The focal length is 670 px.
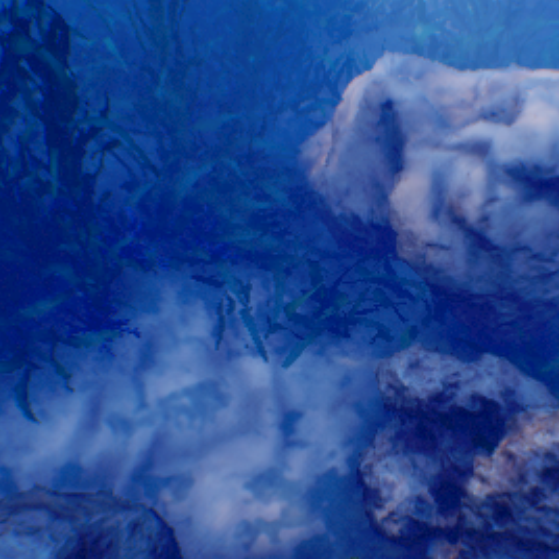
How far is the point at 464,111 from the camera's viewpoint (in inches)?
262

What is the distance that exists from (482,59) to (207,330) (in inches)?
222

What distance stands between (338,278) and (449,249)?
168 centimetres

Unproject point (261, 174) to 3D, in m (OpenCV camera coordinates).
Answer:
(-0.14, -1.08, 7.14)

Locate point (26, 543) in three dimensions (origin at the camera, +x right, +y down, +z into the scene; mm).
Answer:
(-1438, 1545, 4058)

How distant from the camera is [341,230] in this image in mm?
6636

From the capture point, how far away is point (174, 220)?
654cm

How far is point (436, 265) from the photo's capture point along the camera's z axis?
17.3 feet

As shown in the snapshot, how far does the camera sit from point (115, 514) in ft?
14.7

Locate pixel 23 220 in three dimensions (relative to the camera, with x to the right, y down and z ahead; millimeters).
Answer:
(-1956, -448, 5626)

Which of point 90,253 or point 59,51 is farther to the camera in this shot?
point 90,253

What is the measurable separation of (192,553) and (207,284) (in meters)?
2.70

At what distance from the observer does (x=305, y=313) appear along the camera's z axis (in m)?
6.74

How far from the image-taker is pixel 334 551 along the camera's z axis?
15.6 ft

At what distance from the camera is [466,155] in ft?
16.9

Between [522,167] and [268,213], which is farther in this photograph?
[268,213]

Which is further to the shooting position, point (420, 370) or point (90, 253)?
point (90, 253)

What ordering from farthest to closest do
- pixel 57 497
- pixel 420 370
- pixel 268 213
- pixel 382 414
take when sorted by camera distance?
pixel 268 213 → pixel 382 414 → pixel 420 370 → pixel 57 497

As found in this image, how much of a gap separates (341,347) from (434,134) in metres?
2.23

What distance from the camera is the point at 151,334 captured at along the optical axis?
20.9 feet

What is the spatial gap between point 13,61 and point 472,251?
3.49 metres

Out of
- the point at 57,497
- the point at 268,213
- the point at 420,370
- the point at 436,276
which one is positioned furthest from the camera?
the point at 268,213

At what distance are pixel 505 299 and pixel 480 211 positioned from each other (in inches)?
36.4
